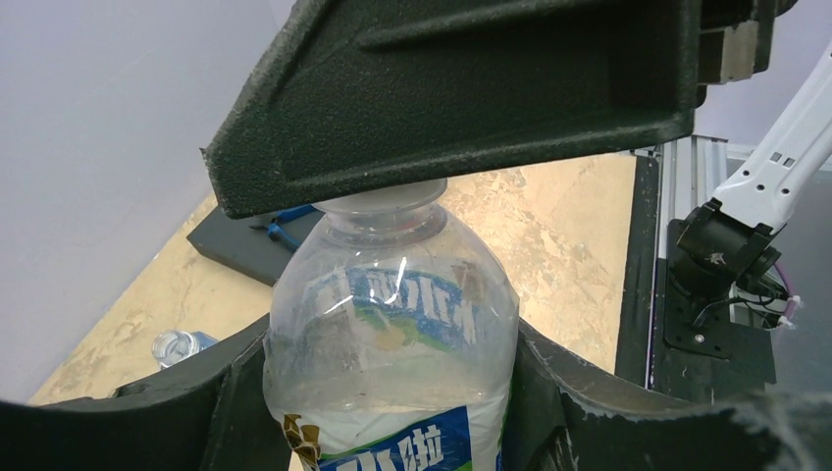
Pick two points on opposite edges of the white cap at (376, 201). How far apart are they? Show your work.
True size ≈ 2.7 cm
Edges: (324, 211), (445, 190)
Apparent size = sqrt((445 - 324)^2 + (211 - 190)^2) = 123 px
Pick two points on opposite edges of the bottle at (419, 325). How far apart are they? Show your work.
True size ≈ 6.0 cm
Edges: (270, 325), (517, 325)
Apparent size = 517 - 270 = 247 px
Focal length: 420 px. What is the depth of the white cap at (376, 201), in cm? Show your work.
Distance from the camera = focal length * true size / apparent size = 420 * 2.7 / 123 = 9.2 cm
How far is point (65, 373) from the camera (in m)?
0.573
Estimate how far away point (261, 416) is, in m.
0.096
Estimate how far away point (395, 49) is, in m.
0.069
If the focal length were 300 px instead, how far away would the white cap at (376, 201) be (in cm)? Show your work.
Distance from the camera = focal length * true size / apparent size = 300 * 2.7 / 123 = 6.6 cm
